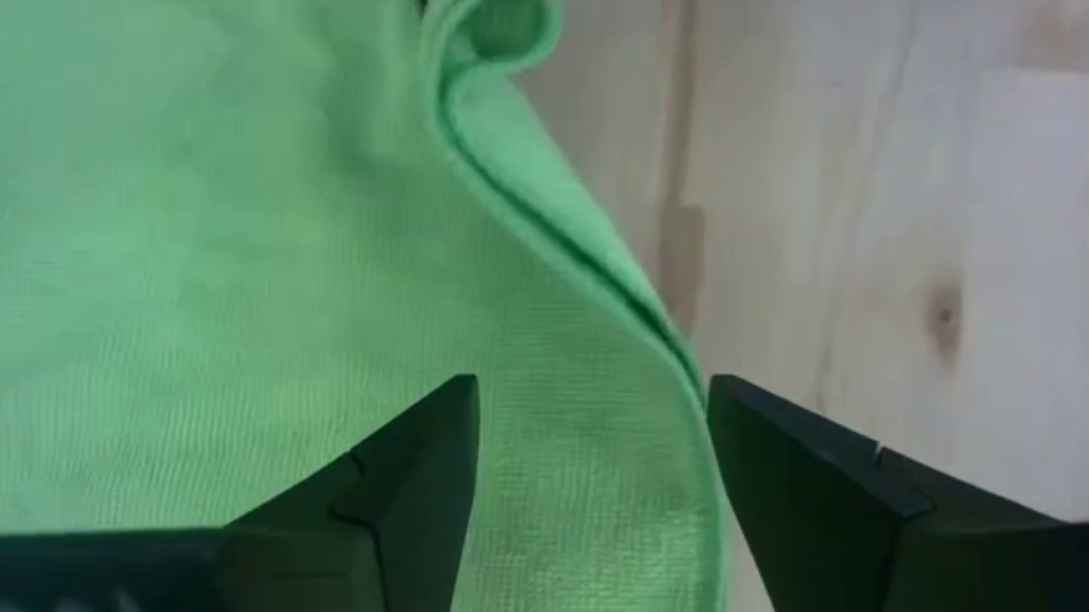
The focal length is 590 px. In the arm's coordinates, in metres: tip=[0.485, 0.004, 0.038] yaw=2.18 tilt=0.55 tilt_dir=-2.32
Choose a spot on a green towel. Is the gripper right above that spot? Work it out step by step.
Green towel: at (297, 231)
Where the gripper would land: (613, 401)
Gap right in the picture ≈ -0.089 m
Gap up in the picture ≈ 0.047 m
Picture right, in the arm's axes = (cos(yaw), sin(yaw)) = (cos(2.18), sin(2.18)) = (-0.572, 0.820)
Picture up, in the arm's axes = (-sin(yaw), cos(yaw)) = (-0.820, -0.572)
Move = gap right × picture right + gap up × picture up = -0.089 × (-0.572, 0.820) + 0.047 × (-0.820, -0.572) = (0.012, -0.100) m
New position = tip + move = (0.485, 0.004) + (0.012, -0.100) = (0.497, -0.096) m
Distance to move = √(0.012² + (-0.100)²) = 0.101 m
Lined up (within 0.02 m)? 0.101 ≥ 0.02, so no
